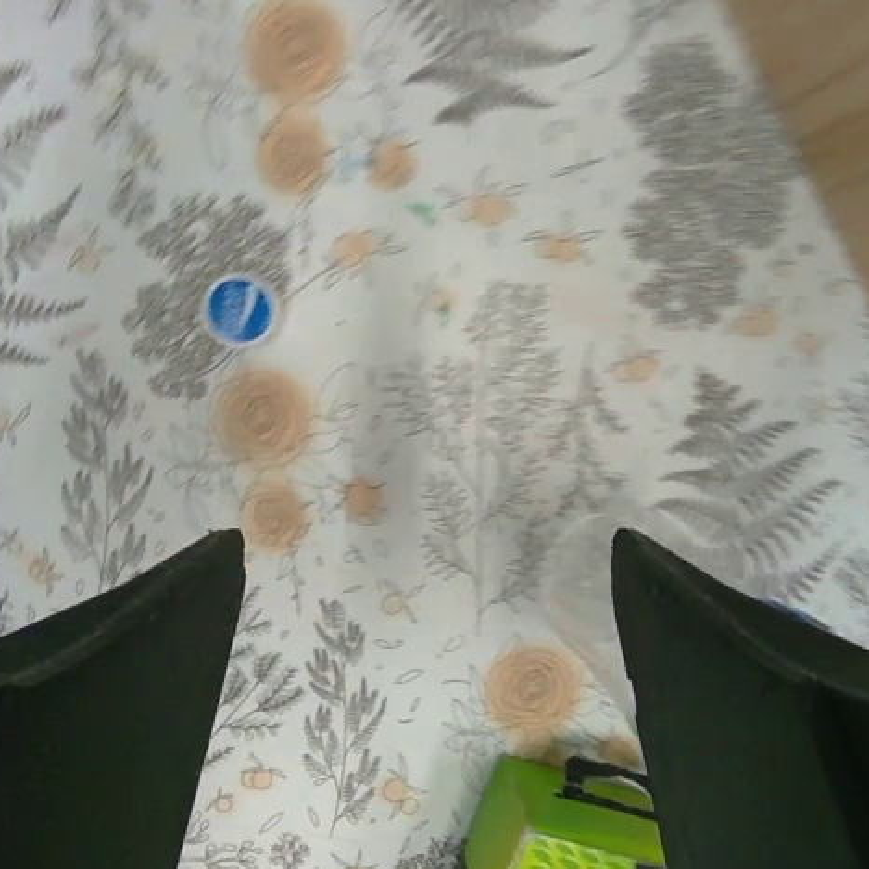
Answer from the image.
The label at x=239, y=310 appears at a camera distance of 29.4 centimeters.
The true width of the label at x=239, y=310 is 3.0 centimeters.
